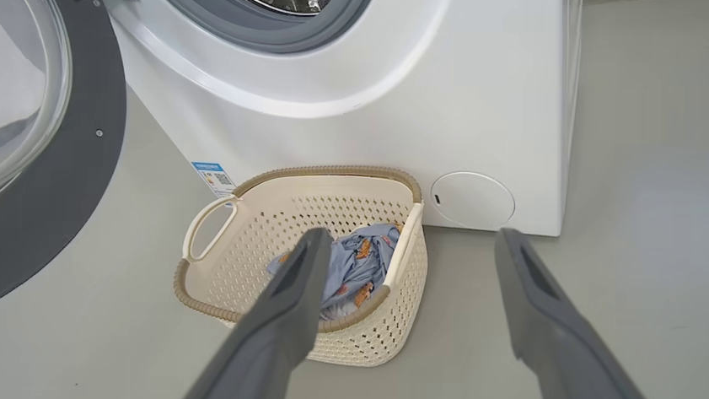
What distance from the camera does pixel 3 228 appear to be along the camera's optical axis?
44.0 centimetres

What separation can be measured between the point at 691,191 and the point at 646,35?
44.6 cm

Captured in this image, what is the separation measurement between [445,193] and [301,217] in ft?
0.758

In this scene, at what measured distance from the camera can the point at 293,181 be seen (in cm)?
60.9

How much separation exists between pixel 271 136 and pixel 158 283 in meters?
0.350

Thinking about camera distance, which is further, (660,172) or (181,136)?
(181,136)

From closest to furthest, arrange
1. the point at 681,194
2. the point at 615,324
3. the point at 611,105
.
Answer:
the point at 615,324
the point at 681,194
the point at 611,105

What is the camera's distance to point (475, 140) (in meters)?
0.437

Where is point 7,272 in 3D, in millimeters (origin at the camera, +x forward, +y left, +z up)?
(435, 334, -69)

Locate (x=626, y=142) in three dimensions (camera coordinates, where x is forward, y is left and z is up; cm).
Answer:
(59.3, -41.0, 8.4)

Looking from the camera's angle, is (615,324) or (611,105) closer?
(615,324)

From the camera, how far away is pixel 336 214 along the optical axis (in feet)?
2.028

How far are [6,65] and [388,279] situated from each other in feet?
1.427

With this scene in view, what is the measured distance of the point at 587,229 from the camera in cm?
51.6

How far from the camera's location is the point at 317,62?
47.2 centimetres

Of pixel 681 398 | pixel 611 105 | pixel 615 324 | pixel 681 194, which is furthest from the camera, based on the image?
pixel 611 105

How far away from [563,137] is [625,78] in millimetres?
439

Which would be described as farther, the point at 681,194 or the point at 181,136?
the point at 181,136

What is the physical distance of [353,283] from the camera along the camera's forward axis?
19.30 inches

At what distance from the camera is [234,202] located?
59.8 cm

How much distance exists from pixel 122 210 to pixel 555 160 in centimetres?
88.4

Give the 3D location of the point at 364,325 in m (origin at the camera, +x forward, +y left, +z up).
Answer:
(0.403, -0.010, -0.117)

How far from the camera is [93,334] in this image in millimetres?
715
